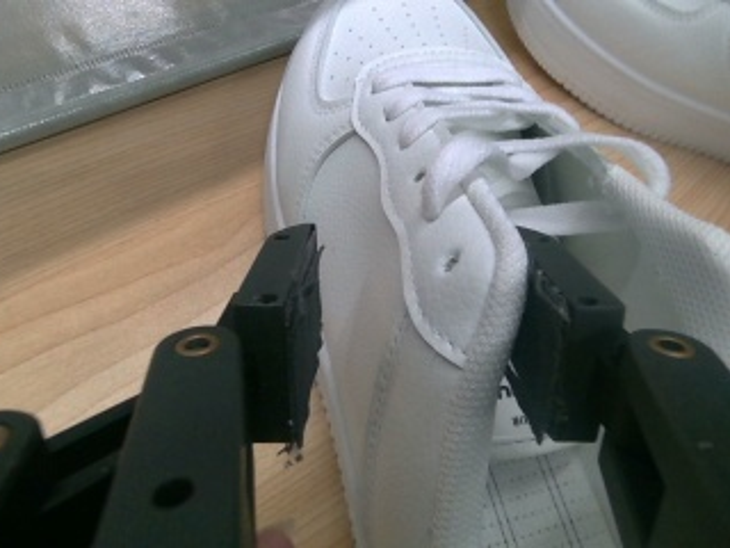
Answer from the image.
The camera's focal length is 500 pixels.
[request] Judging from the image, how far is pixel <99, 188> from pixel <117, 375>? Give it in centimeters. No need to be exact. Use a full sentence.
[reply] Pixel <117, 375> lies at a distance from pixel <99, 188> of about 8 centimeters.
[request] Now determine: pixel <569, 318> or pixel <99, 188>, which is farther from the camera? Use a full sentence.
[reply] Comparing how far pixel <569, 318> and pixel <99, 188> are from the camera, the farther is pixel <99, 188>.
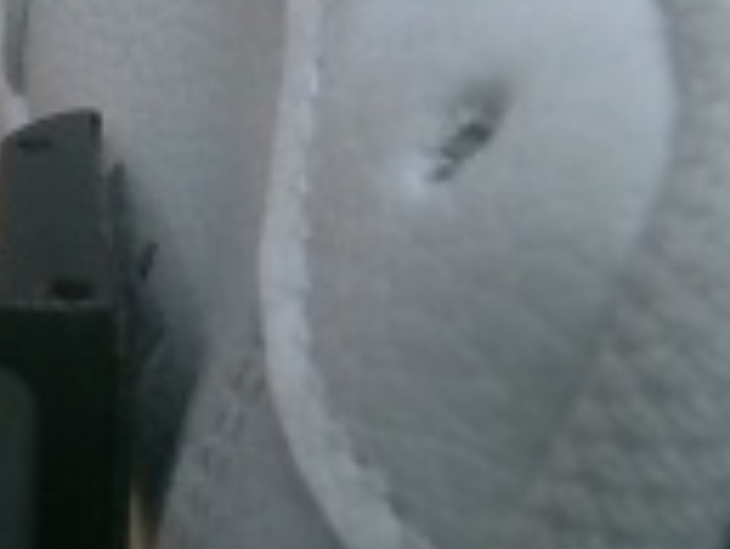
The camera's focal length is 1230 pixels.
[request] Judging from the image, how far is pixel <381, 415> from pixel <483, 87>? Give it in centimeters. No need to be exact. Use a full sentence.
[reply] Pixel <483, 87> lies at a distance from pixel <381, 415> of about 2 centimeters.
